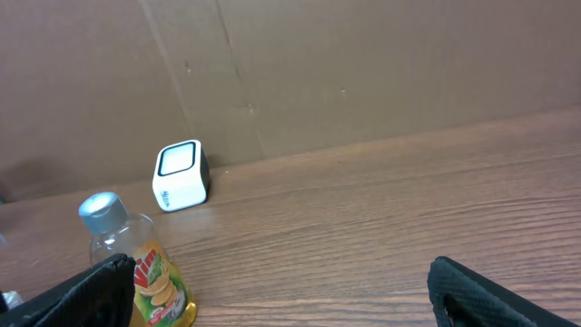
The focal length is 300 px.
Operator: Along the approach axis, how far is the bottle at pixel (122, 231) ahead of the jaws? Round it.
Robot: 13 centimetres along the approach axis.
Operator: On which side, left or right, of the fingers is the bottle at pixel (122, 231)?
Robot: Should be left.
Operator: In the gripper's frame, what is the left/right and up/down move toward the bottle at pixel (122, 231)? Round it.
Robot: The gripper should go 15 centimetres left and 9 centimetres down.
